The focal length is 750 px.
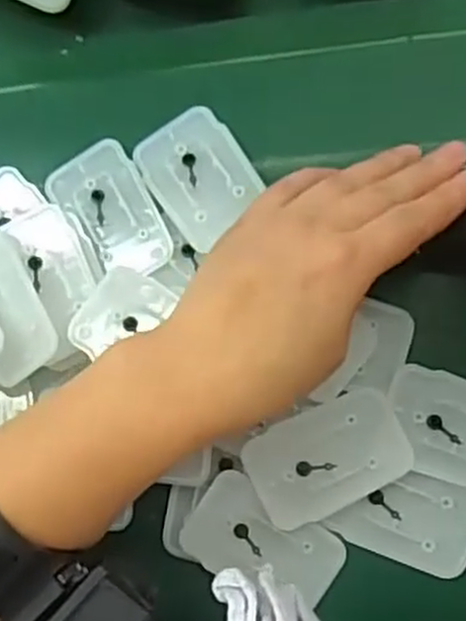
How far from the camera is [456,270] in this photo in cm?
38.4

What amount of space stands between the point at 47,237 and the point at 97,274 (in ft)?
0.098

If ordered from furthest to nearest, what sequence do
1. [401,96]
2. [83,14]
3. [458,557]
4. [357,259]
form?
[401,96]
[83,14]
[458,557]
[357,259]

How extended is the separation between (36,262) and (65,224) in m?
0.023

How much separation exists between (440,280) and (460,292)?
1.1 centimetres

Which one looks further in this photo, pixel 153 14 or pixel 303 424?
pixel 153 14

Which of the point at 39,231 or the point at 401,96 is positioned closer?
the point at 39,231

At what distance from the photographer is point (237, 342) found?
10.62 inches

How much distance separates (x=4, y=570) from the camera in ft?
0.855

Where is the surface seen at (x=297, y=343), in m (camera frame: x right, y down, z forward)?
(0.023, 0.012, 0.272)

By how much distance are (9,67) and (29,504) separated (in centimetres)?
23.5

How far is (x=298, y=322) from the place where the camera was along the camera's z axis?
27.1 centimetres

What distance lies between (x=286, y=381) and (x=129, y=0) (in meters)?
0.225

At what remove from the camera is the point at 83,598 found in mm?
269

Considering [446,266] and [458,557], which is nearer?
[458,557]

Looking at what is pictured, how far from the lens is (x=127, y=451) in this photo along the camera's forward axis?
0.877ft

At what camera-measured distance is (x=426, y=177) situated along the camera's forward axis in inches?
12.62

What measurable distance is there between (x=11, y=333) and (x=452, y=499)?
0.698ft

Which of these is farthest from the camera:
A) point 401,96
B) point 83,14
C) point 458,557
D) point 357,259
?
point 401,96

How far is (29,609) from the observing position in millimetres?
273

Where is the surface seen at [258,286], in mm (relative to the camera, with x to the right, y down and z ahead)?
(9, -9, 276)

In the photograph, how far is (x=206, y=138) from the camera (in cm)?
35.6

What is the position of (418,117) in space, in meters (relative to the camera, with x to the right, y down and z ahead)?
(0.184, -0.192, 0.773)
